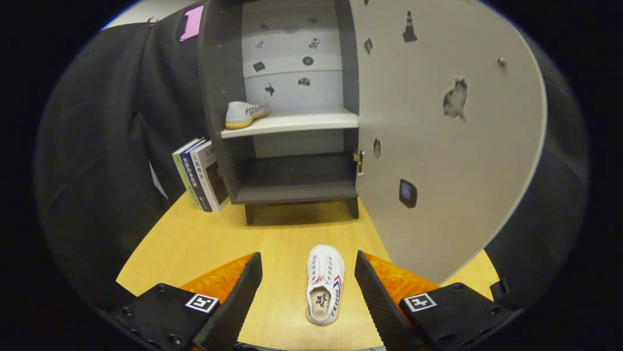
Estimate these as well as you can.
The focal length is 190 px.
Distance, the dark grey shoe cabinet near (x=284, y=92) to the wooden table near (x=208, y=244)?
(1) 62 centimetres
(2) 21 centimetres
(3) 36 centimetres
(1)

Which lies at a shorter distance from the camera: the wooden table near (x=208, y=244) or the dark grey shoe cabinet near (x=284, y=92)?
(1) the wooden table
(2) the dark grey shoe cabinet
(1)

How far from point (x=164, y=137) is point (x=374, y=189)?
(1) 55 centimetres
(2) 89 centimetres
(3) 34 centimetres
(2)

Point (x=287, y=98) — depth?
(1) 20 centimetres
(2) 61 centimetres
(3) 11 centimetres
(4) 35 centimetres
(2)

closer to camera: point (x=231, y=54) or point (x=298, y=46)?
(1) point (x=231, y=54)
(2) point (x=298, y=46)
(1)

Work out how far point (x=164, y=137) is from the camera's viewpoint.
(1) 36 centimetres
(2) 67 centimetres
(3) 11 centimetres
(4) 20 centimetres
(2)

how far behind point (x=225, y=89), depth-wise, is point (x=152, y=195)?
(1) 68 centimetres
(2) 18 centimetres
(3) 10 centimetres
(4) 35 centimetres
(4)

